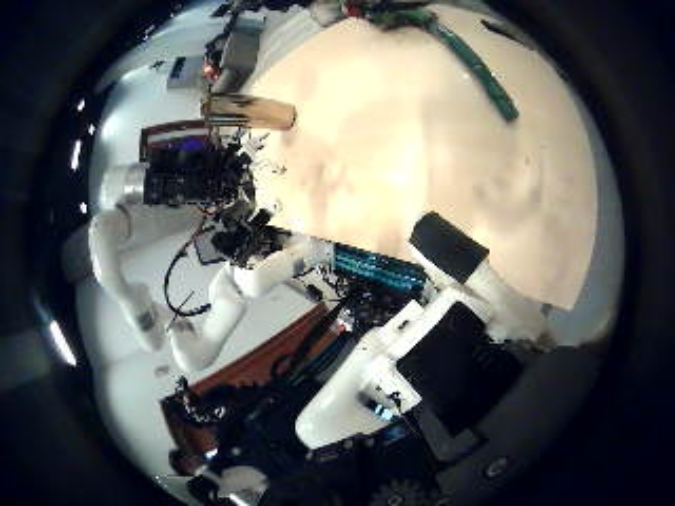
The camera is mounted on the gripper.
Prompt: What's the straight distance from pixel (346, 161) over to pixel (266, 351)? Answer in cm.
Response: 166.0 centimeters

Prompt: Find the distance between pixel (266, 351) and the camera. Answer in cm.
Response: 130.7 centimeters

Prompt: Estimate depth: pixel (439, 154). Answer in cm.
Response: 25.0 centimeters

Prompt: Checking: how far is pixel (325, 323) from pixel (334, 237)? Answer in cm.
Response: 26.0 centimeters

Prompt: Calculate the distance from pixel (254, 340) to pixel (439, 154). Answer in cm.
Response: 185.4 centimeters

